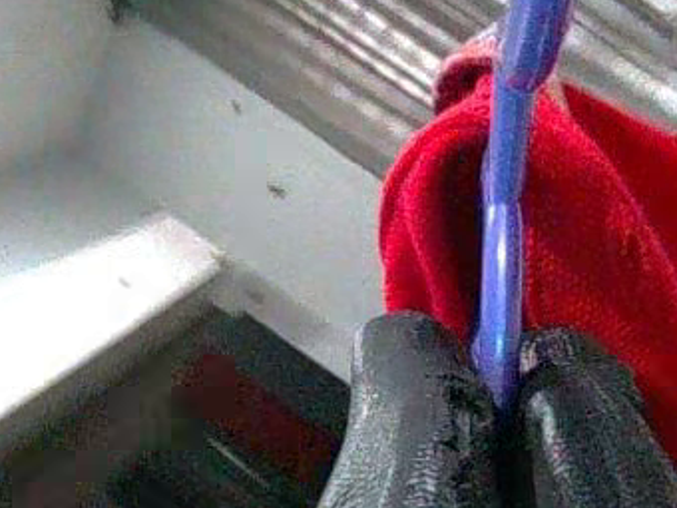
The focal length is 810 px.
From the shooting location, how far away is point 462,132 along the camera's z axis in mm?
100

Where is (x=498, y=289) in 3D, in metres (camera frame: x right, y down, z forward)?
(0.018, 0.004, 0.090)

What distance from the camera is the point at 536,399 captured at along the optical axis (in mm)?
75

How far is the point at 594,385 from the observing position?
7.5 cm

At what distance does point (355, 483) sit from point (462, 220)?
0.048 m

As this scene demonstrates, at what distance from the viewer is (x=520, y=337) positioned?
8.8 cm

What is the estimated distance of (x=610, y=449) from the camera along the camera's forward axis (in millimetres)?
65

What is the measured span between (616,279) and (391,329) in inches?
1.46

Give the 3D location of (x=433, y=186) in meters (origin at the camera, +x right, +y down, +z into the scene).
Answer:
(0.012, -0.009, 0.102)

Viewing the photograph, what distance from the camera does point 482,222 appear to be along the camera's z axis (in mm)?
103

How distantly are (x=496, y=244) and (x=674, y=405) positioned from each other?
0.122 feet

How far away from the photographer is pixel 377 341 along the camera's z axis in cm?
8.5

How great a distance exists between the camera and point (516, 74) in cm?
8.2

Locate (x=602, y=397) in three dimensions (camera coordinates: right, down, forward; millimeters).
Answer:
(25, 13, 72)

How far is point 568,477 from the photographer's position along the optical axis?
0.209 feet

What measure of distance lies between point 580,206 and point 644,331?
0.019 meters

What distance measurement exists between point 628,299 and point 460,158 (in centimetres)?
3.0
